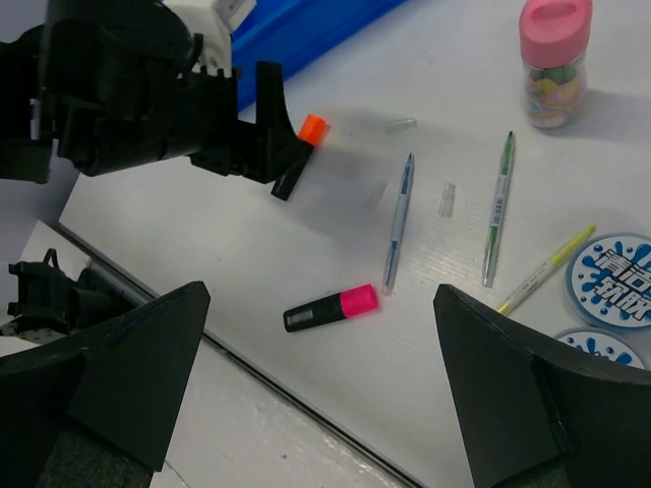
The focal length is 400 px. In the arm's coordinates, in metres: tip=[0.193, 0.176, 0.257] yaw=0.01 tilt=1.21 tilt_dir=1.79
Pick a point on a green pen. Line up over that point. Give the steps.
Green pen: pixel (500, 197)
Where the gripper would land: (458, 331)
Gap right in the picture ≈ 0.048 m
Gap up in the picture ≈ 0.115 m
Picture right, in the arm's axes = (cos(yaw), sin(yaw)) = (cos(0.01), sin(0.01)) = (1.000, 0.010)
Picture up, in the arm's axes = (-sin(yaw), cos(yaw)) = (-0.010, 1.000)
Move = gap right × picture right + gap up × picture up = 0.048 × (1.000, 0.010) + 0.115 × (-0.010, 1.000) = (0.047, 0.115) m
Target = tip + move = (0.193, 0.176) + (0.047, 0.115) = (0.240, 0.291) m
Length of the move = √(0.047² + 0.115²) = 0.124 m
Lined up already (within 0.02 m)? 0.124 ≥ 0.02, so no
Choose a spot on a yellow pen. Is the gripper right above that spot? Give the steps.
Yellow pen: pixel (539, 277)
Where the gripper would land: (458, 331)
Gap right in the picture ≈ 0.069 m
Gap up in the picture ≈ 0.041 m
Picture right, in the arm's axes = (cos(yaw), sin(yaw)) = (cos(0.01), sin(0.01)) = (1.000, 0.010)
Picture up, in the arm's axes = (-sin(yaw), cos(yaw)) = (-0.010, 1.000)
Move = gap right × picture right + gap up × picture up = 0.069 × (1.000, 0.010) + 0.041 × (-0.010, 1.000) = (0.069, 0.042) m
Target = tip + move = (0.193, 0.176) + (0.069, 0.042) = (0.262, 0.218) m
Length of the move = √(0.069² + 0.042²) = 0.081 m
Lined up (within 0.02 m)? 0.081 ≥ 0.02, so no
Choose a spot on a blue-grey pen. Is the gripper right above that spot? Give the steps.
Blue-grey pen: pixel (408, 175)
Where the gripper would land: (458, 331)
Gap right in the picture ≈ -0.036 m
Gap up in the picture ≈ 0.155 m
Picture right, in the arm's axes = (cos(yaw), sin(yaw)) = (cos(0.01), sin(0.01)) = (1.000, 0.010)
Picture up, in the arm's axes = (-sin(yaw), cos(yaw)) = (-0.010, 1.000)
Move = gap right × picture right + gap up × picture up = -0.036 × (1.000, 0.010) + 0.155 × (-0.010, 1.000) = (-0.038, 0.155) m
Target = tip + move = (0.193, 0.176) + (-0.038, 0.155) = (0.155, 0.331) m
Length of the move = √((-0.038)² + 0.155²) = 0.160 m
Lined up (within 0.02 m)? 0.160 ≥ 0.02, so no
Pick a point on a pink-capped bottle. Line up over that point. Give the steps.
Pink-capped bottle: pixel (554, 25)
Where the gripper would land: (458, 331)
Gap right in the picture ≈ 0.101 m
Gap up in the picture ≈ 0.178 m
Picture right, in the arm's axes = (cos(yaw), sin(yaw)) = (cos(0.01), sin(0.01)) = (1.000, 0.010)
Picture up, in the arm's axes = (-sin(yaw), cos(yaw)) = (-0.010, 1.000)
Move = gap right × picture right + gap up × picture up = 0.101 × (1.000, 0.010) + 0.178 × (-0.010, 1.000) = (0.099, 0.179) m
Target = tip + move = (0.193, 0.176) + (0.099, 0.179) = (0.292, 0.355) m
Length of the move = √(0.099² + 0.179²) = 0.205 m
Lined up already (within 0.02 m)? 0.205 ≥ 0.02, so no
